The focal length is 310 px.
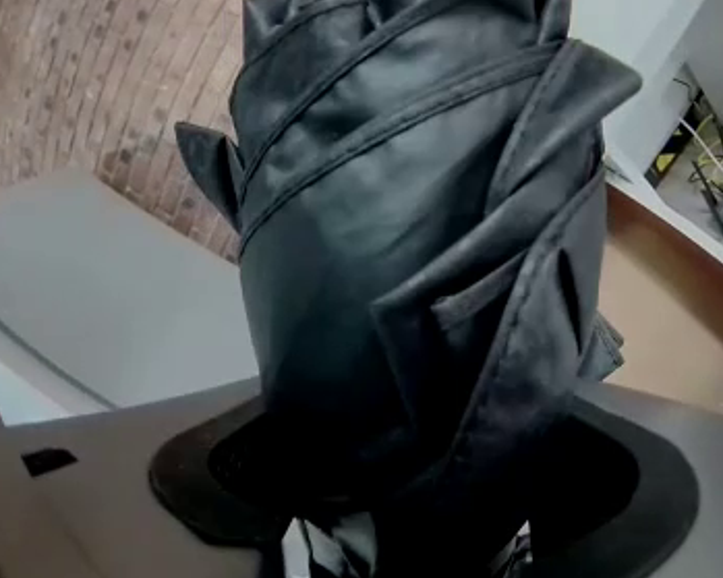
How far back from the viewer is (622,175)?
9.31 inches

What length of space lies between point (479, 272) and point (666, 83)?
990 millimetres

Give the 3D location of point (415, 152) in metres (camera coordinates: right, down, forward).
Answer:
(0.010, -0.027, 0.057)

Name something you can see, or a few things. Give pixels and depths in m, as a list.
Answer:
- drawer [697,303]: 0.237 m
- folded black umbrella [405,181]: 0.059 m

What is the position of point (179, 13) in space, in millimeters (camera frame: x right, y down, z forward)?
(-480, -621, 534)

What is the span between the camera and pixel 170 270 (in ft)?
2.319

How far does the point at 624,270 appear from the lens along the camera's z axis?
30.9 centimetres

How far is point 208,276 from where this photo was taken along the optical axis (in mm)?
771

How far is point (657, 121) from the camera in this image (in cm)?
52.3

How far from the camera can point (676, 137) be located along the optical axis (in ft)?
1.828

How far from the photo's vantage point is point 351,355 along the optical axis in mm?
70

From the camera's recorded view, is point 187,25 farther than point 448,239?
Yes

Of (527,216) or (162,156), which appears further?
(162,156)

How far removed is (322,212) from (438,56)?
4.2 centimetres

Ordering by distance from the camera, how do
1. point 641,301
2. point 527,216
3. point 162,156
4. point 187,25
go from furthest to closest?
point 162,156, point 187,25, point 641,301, point 527,216

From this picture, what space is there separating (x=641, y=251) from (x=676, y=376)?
0.517 ft

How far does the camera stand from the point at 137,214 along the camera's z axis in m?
0.755

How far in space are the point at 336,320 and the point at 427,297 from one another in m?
0.020
